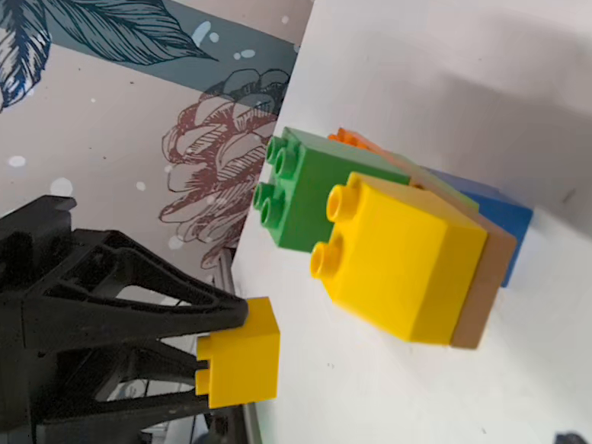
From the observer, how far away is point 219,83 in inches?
25.03

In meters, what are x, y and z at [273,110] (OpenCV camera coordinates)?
(-0.024, -0.134, 0.657)

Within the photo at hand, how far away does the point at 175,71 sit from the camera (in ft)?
2.051

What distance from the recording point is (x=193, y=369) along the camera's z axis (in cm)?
24.3

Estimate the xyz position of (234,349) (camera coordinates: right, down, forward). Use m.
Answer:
(-0.021, 0.044, 0.209)

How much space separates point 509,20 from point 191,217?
0.544m

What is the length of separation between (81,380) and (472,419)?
0.523 feet

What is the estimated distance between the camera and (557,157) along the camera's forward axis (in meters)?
0.174

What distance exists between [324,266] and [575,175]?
96 millimetres

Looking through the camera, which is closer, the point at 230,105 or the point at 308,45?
the point at 308,45

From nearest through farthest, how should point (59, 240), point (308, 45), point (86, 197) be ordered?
point (59, 240)
point (308, 45)
point (86, 197)

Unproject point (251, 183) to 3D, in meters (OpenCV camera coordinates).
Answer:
(-0.053, -0.051, 0.690)

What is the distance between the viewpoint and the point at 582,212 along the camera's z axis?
0.528ft

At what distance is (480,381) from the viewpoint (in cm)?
19.8

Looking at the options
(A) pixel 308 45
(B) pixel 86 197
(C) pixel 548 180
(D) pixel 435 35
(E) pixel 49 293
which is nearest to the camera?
(C) pixel 548 180

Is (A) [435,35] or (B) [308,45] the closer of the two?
(A) [435,35]

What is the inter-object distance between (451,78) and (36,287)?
19.6 cm

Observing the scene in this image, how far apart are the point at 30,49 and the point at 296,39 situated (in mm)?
288

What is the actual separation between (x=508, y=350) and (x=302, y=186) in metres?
0.098

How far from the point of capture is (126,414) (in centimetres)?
22.0

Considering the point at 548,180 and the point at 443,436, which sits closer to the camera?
the point at 548,180

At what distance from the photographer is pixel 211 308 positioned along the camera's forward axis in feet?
0.709

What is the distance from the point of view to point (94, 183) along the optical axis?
2.189ft
